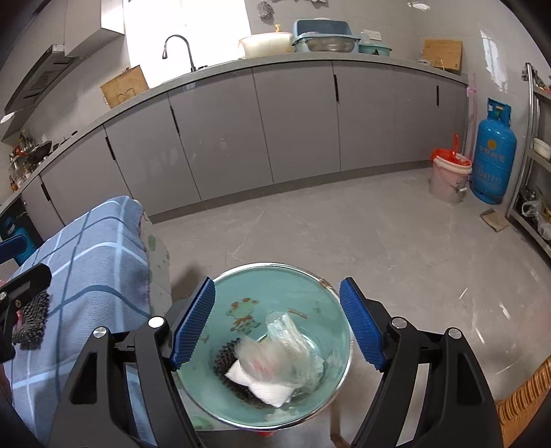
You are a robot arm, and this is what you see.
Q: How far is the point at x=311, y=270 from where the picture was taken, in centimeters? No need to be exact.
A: 79cm
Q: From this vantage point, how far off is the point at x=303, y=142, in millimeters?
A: 1063mm
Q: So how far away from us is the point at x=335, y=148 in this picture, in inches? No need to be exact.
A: 44in
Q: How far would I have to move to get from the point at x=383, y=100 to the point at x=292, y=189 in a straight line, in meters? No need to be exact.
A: 0.78m
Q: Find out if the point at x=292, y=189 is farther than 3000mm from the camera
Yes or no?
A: no
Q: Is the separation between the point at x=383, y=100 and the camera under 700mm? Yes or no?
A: no
